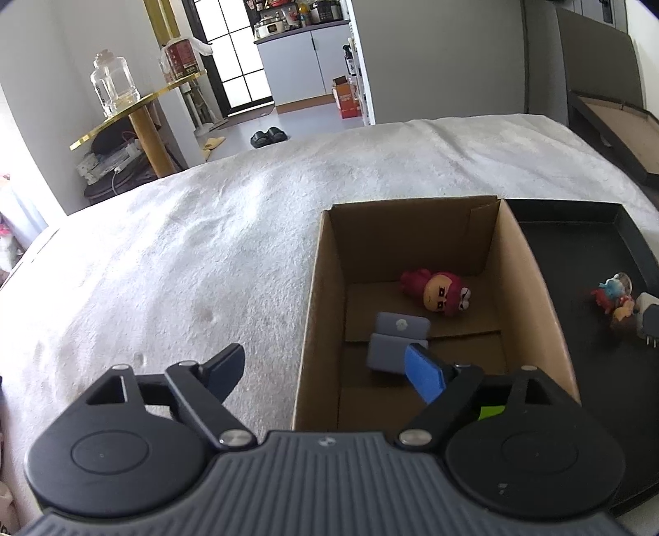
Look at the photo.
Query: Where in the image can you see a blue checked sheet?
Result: I can't spot any blue checked sheet.
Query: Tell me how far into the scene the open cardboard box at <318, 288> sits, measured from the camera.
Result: The open cardboard box at <318, 288> is at a depth of 18.4 cm.
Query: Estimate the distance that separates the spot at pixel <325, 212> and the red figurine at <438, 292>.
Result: Going straight from the spot at pixel <325, 212> to the red figurine at <438, 292> covers 10.6 cm.
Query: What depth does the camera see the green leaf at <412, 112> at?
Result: I can't tell, because I don't see any green leaf.
